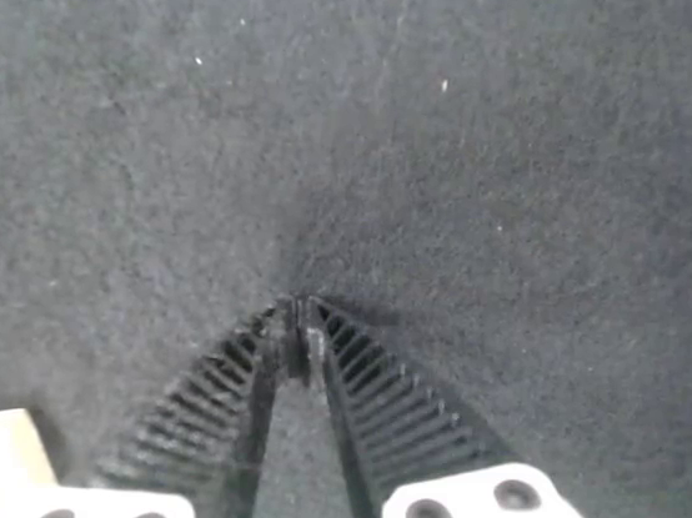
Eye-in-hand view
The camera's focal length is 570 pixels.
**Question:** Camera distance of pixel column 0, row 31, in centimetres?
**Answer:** 11.1 cm.

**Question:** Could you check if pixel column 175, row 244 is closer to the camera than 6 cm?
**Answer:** Nope.

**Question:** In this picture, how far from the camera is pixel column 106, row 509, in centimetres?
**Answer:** 7.2 cm.

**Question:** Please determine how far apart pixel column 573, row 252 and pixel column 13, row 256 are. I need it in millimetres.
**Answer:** 121 mm.

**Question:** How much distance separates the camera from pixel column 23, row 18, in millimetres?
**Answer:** 111 mm.

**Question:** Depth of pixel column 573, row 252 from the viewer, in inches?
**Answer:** 4.7 in.

